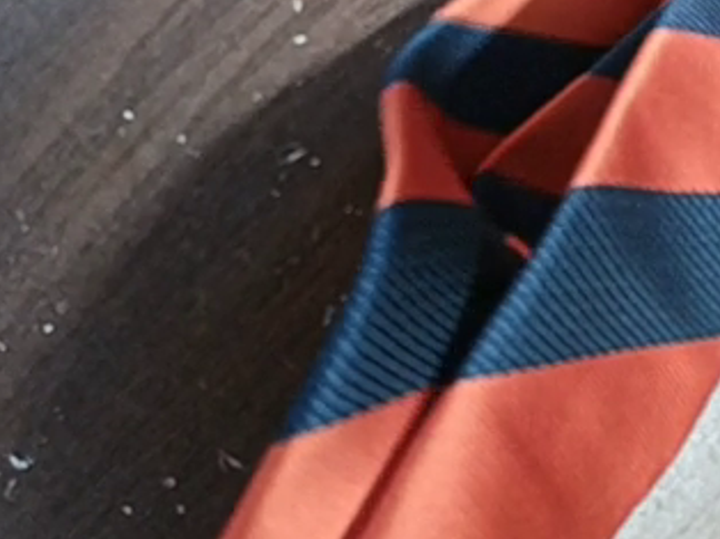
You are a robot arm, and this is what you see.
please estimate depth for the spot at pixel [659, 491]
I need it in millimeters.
135 mm
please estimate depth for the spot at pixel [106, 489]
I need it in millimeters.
125 mm
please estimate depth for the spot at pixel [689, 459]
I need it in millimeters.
136 mm
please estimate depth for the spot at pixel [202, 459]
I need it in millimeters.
127 mm
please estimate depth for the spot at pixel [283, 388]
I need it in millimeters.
129 mm
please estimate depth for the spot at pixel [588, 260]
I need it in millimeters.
93 mm
